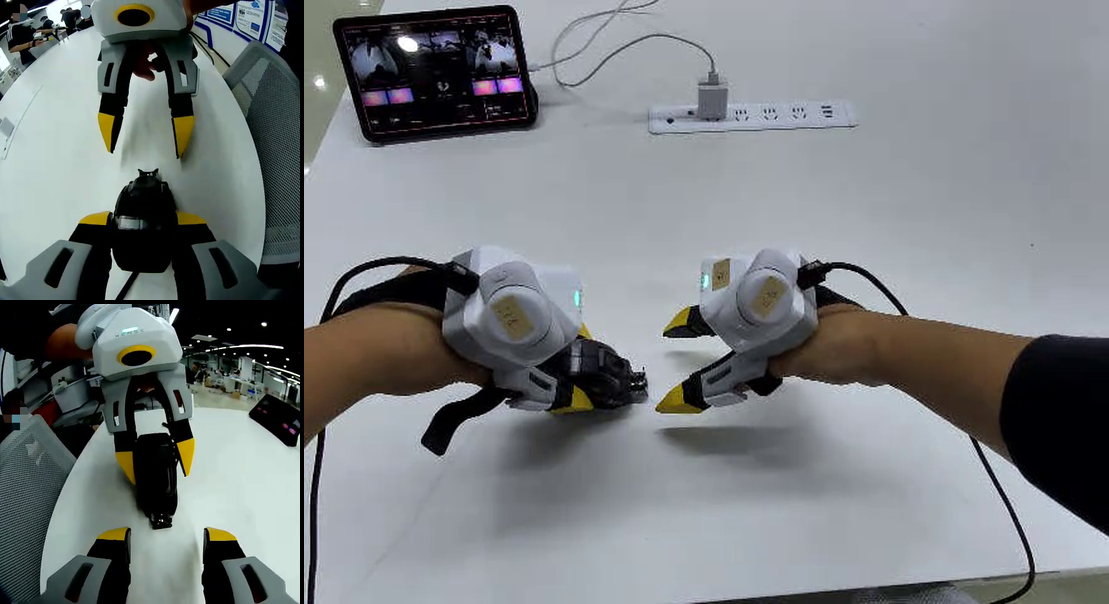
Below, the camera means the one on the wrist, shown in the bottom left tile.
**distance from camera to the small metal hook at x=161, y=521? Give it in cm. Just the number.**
14.3

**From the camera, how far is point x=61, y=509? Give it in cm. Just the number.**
18.5

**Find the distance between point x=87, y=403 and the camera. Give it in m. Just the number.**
1.243

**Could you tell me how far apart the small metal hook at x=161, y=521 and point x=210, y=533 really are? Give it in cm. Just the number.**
7.4

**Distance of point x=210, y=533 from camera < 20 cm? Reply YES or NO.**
YES

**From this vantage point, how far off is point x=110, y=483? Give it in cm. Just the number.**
22.4

